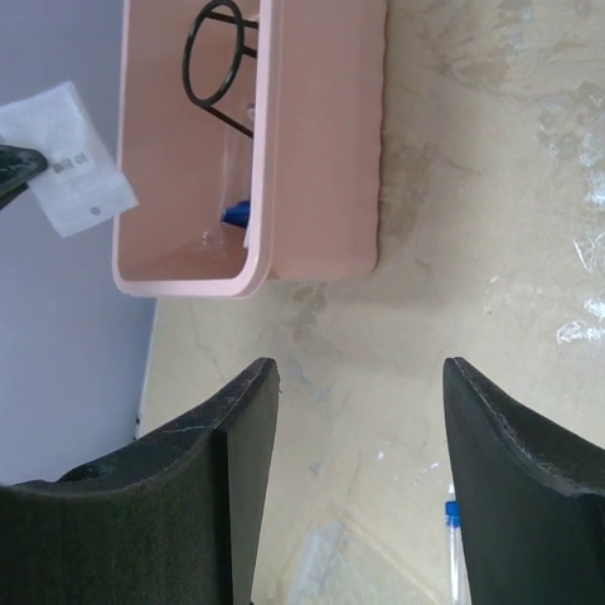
Input: Which way, left or right, should the white packet near <82, 189> be pushed, as seen from the camera, to bring it to the middle of the picture?
Output: right
Input: With a left-right mirroring error, which side of the gripper would the white packet near <82, 189> show up on in the camera image, right or left?
Output: right
